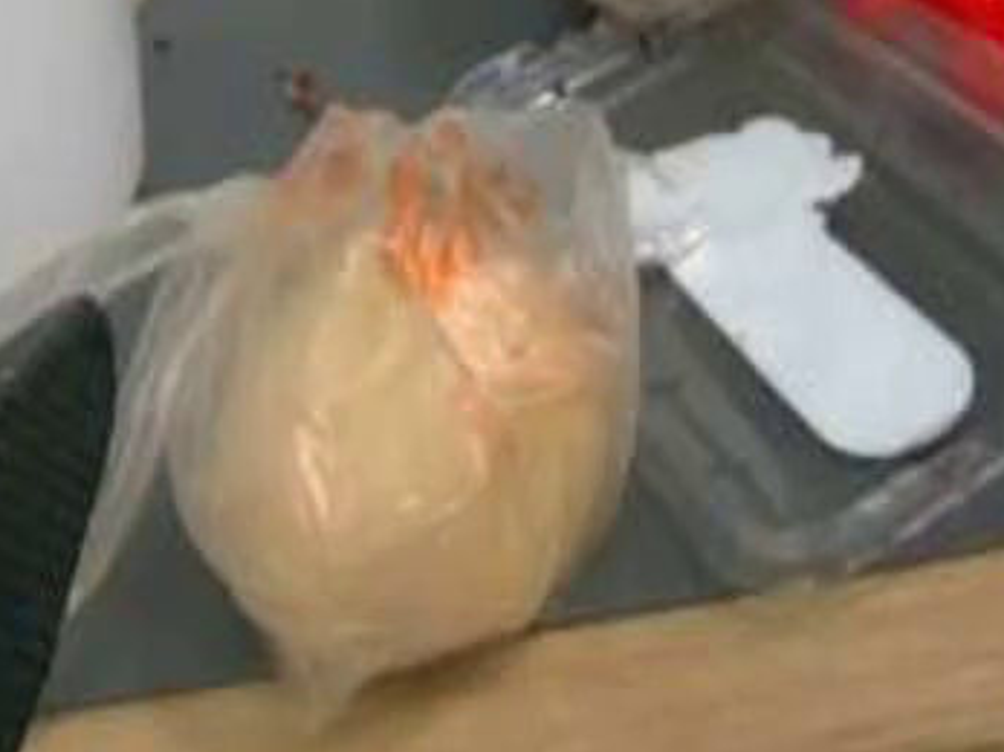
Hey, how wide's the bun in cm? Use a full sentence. A gripper closing on the bun needs an opening of about 8.4 cm.
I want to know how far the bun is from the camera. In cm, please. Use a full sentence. The depth at the bun is 23.2 cm.
